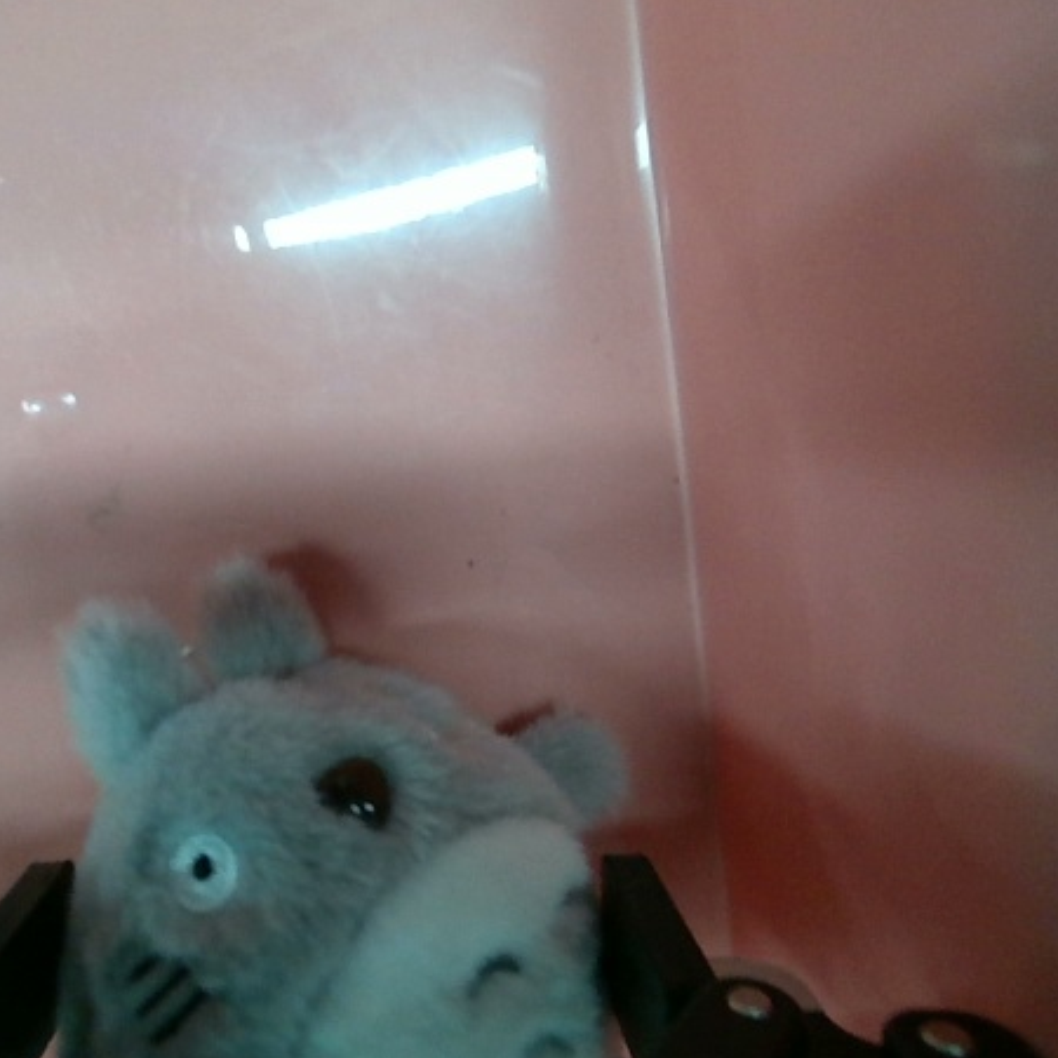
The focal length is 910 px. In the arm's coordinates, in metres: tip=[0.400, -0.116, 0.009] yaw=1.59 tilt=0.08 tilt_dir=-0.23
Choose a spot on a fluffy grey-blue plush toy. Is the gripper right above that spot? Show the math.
Fluffy grey-blue plush toy: pixel (335, 896)
Spot straight below the gripper: (345, 841)
Error right in the picture ~ 0.003 m
Error up in the picture ~ 0.024 m (measured parallel to the ground, though from here the point appears below the landing spot)
Picture right, in the arm's axes = (cos(yaw), sin(yaw)) = (cos(1.59), sin(1.59)) = (-0.019, 1.000)
Picture up, in the arm's axes = (-sin(yaw), cos(yaw)) = (-1.000, -0.019)
Move = error right * picture right + error up * picture up = 0.003 * (-0.019, 1.000) + 0.024 * (-1.000, -0.019) = (-0.024, 0.003) m
New position = tip + move = (0.400, -0.116) + (-0.024, 0.003) = (0.376, -0.113) m
Length of the move = sqrt((-0.024)**2 + 0.003**2) = 0.024 m
Lined up (within 0.02 m)? 0.024 >= 0.02, so no
